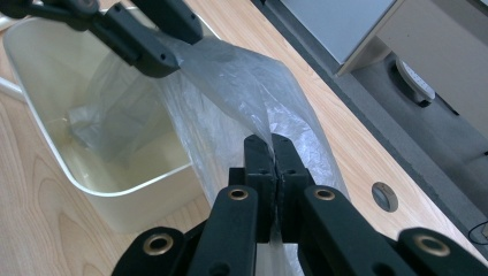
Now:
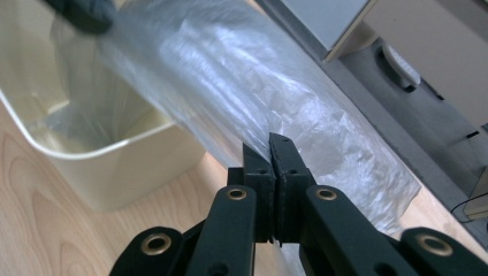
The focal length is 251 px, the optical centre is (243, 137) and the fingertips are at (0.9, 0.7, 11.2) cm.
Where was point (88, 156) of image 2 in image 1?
[121, 194]
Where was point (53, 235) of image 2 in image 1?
[77, 255]
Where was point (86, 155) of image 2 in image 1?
[120, 193]
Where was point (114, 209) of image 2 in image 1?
[134, 231]
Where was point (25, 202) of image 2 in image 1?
[52, 223]
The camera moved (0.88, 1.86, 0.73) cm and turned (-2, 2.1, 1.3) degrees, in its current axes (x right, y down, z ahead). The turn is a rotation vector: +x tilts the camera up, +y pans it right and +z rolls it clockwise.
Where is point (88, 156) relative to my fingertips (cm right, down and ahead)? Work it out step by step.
Same point in image 1: (121, 194)
Lens distortion: small
With the camera's turn undone = (121, 194) rotated by (2, -2.1, -1.3) degrees = (112, 189)
Disparity in y = 189 − 156 = 33 px
Pixels from centre = 189 − 137 = 52 px
Depth = (focal length × move down − pixels from centre × move ahead) / disparity = (251 × 1.86 − 52 × 0.73) / 33 = (466.86 − 37.96) / 33 = 428.9 / 33 = 13.0 cm
Right of the camera = (x − centre x) × depth / focal length = (88 − 243) × 13.0 / 251 = -8.0 cm
Down from the camera = (y − centre y) × depth / focal length = (156 − 137) × 13.0 / 251 = 1.0 cm
From the fingertips = (right, down, depth) − fingertips = (-8.0, 1.0, 13.0) − (0.9, 0.7, 11.2) = (-8.9, 0.3, 1.8) cm
If I closed now, would that point be between the fingertips? no
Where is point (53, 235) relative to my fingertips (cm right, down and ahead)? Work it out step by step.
Same point in image 1: (77, 255)
Lens distortion: small
With the camera's turn undone = (77, 255) rotated by (2, -2.1, -1.3) degrees = (69, 251)
Disparity in x = 69 − 53 = 16 px
Pixels from centre = 69 − 243 = -174 px
Depth = (focal length × move right − pixels from centre × move ahead) / disparity = (251 × 0.88 − (-174) × 0.73) / 16 = (220.88 − (-127.02)) / 16 = 347.9 / 16 = 21.7 cm
Right of the camera ≈ -16.6 cm
Down from the camera ≈ 8.6 cm
From the fingertips = (right, down, depth) − fingertips = (-16.6, 8.6, 21.7) − (0.9, 0.7, 11.2) = (-17.5, 7.9, 10.5) cm
If I closed now, would that point be between the fingertips? no
